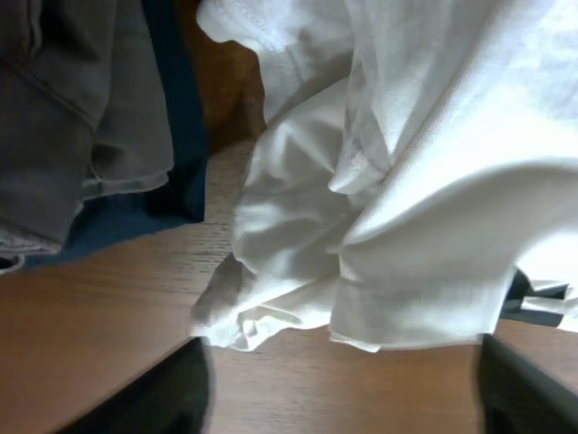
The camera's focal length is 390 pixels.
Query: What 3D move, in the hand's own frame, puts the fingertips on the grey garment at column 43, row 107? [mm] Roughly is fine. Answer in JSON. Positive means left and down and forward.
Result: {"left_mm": 77, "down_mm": -54, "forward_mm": 32}
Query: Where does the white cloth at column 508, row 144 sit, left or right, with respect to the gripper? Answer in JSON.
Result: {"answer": "right"}
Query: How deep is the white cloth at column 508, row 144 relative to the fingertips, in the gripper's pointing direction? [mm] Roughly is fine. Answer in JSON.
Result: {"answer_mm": 46}
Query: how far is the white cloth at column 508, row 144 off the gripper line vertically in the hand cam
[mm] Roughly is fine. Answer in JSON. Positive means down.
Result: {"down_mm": -40}
